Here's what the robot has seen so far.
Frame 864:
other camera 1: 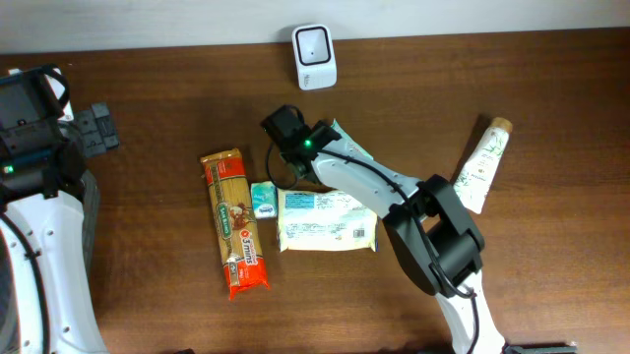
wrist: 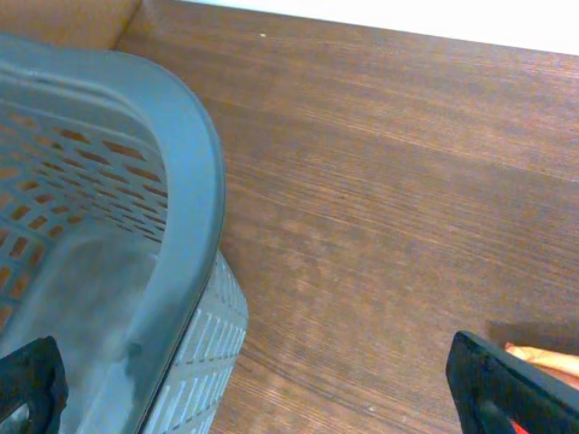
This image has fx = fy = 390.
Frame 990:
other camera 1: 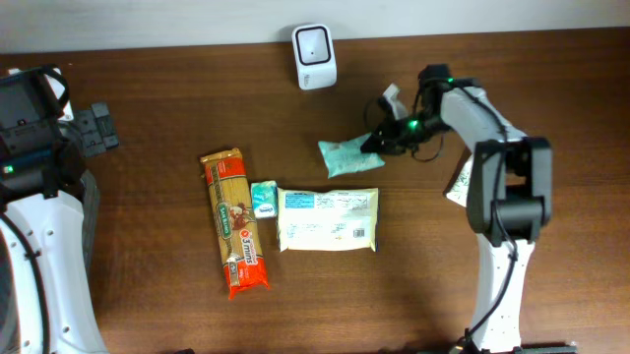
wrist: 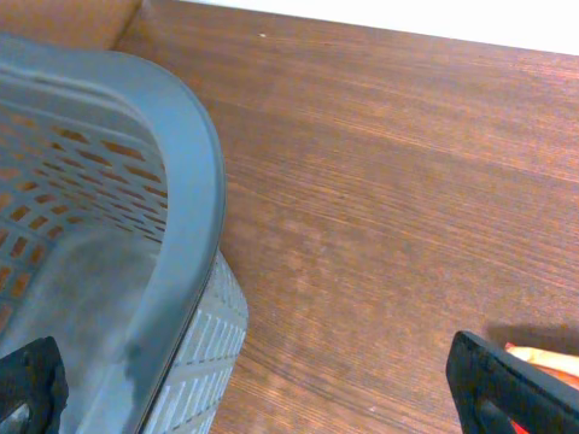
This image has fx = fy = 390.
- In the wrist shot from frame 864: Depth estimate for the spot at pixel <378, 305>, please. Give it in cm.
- Roughly 37.8 cm from the viewpoint.
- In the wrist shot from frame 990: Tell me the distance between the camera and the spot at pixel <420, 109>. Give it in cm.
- I'd say 44.5 cm.
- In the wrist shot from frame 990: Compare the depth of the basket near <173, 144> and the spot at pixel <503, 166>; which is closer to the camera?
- The basket near <173, 144> is closer.
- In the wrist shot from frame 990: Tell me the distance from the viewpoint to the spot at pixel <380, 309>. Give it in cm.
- The depth is 37.7 cm.
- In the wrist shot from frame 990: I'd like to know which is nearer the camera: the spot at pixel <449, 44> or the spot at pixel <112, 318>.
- Should be the spot at pixel <112, 318>.
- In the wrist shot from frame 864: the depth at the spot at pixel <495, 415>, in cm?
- It's about 7.9 cm away.
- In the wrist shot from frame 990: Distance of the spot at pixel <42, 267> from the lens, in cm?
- Looks like 38.2 cm.
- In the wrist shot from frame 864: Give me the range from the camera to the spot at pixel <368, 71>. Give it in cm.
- About 47.3 cm.
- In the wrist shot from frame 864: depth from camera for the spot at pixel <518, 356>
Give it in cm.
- Maybe 34.0 cm.
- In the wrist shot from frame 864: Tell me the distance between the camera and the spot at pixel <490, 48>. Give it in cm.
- It's roughly 45.9 cm from the lens.
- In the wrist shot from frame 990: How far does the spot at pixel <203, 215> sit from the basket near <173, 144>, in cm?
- Around 2.7 cm, point to point.
